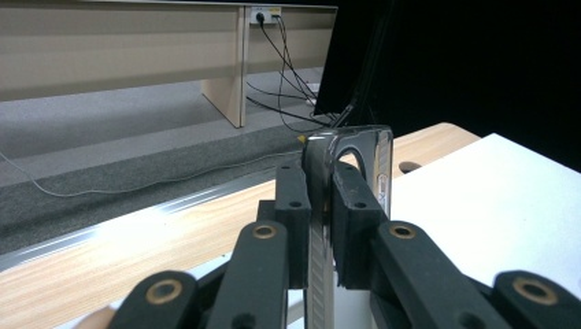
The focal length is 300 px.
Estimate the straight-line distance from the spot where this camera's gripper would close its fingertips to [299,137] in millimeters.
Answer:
1685

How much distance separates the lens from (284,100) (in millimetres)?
2150

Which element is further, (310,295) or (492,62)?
(492,62)

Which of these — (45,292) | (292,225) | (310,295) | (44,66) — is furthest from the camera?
(44,66)

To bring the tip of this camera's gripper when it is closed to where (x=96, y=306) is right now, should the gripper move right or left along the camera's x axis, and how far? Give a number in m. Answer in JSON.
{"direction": "left", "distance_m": 0.185}

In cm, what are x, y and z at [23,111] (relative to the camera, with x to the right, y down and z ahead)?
(-155.6, -31.1, 172.4)

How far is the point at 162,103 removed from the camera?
6.513 feet

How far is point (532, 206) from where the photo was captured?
424 millimetres

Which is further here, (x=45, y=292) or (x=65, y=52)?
(x=65, y=52)

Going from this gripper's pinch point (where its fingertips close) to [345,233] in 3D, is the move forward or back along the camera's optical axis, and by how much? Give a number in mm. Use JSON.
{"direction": "back", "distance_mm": 35}

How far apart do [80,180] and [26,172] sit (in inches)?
9.84

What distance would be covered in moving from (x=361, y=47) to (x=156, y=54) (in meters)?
0.944

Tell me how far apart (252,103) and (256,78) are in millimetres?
353

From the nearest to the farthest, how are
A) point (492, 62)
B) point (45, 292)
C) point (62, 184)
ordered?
point (45, 292) < point (492, 62) < point (62, 184)

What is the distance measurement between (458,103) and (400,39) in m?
0.382

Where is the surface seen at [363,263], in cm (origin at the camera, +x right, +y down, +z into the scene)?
(2.0, 2.7, 8.0)

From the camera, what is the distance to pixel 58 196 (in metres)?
1.233

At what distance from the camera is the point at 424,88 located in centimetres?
128.2

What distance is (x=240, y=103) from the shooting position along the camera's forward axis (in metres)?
1.709

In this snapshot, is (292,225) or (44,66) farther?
(44,66)

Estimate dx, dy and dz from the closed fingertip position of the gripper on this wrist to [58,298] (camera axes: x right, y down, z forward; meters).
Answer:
(-0.222, 0.114, 0.156)

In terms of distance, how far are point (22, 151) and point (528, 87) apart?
84.89 inches

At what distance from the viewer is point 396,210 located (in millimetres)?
386

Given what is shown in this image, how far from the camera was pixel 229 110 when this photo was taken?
71.67 inches

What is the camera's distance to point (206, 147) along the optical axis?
162.5cm

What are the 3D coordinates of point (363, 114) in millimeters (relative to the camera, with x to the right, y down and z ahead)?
(377, -258, 1524)

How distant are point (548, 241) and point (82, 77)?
1.575 m
